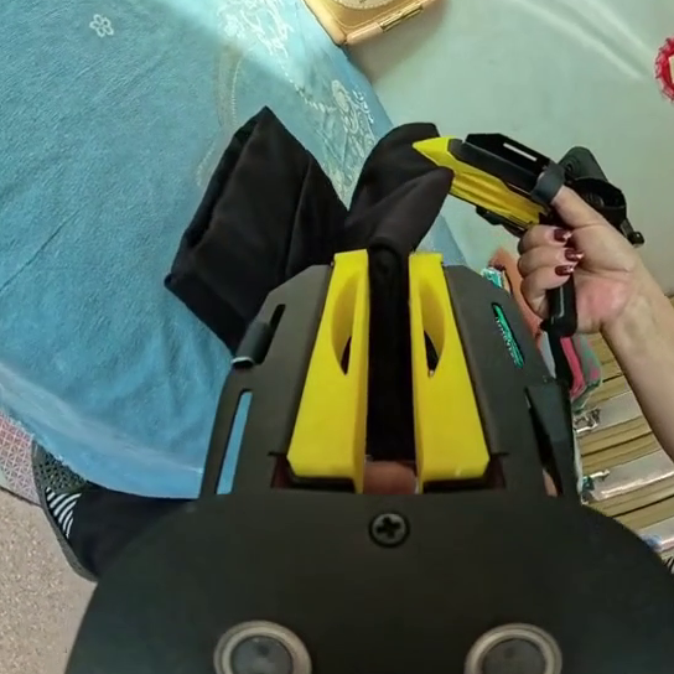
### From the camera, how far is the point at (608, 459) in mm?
1545

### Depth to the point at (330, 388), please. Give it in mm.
80

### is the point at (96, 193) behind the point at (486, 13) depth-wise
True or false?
false

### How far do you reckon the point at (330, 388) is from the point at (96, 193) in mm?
216

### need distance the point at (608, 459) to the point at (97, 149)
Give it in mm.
2314

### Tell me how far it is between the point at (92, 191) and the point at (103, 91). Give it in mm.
88

